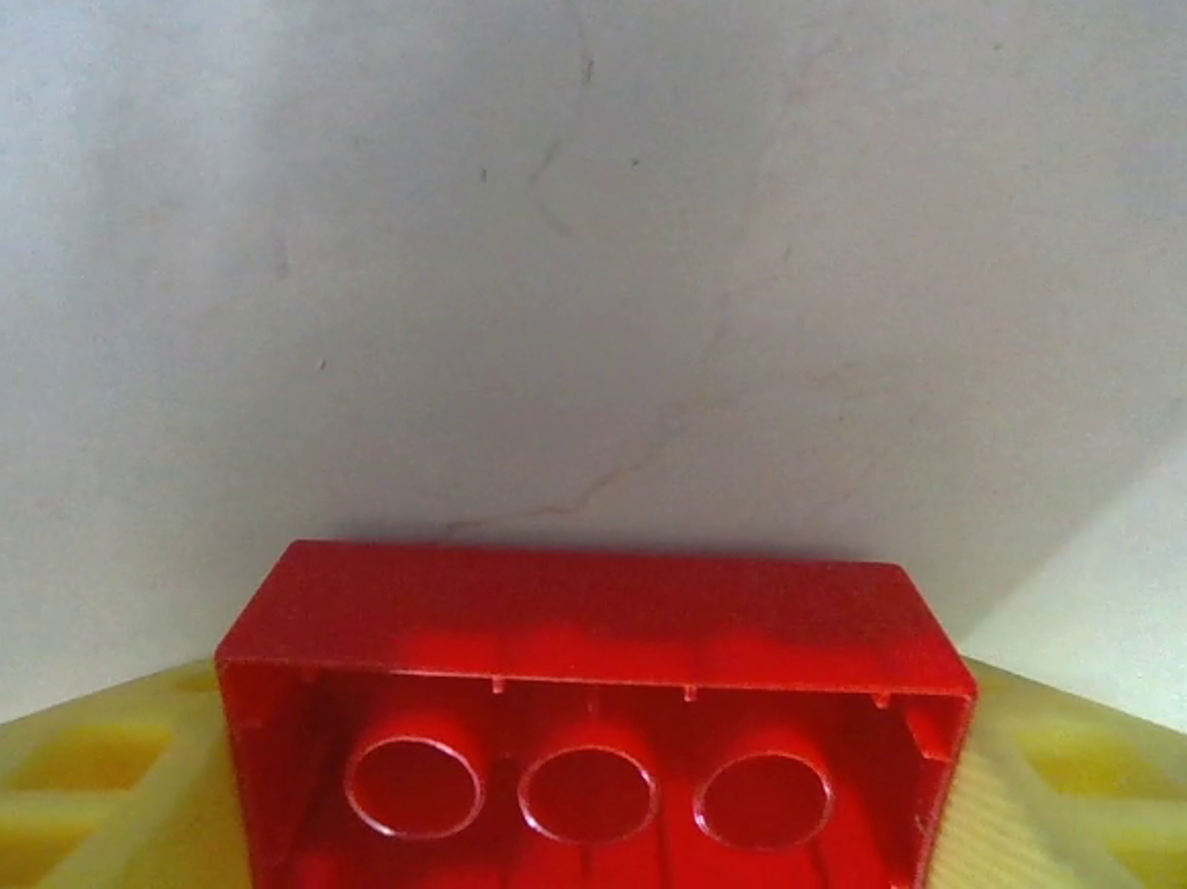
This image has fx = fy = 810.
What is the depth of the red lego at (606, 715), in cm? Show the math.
Real size ≈ 6.6 cm
Endpoints: (225, 715), (971, 715)
Apparent size = 971 − 225 = 746 px
Depth = focal length × real size / apparent size = 810 × 6.6 / 746 = 7.2 cm
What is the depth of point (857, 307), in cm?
7.8
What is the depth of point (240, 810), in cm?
7.3
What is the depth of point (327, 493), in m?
0.086
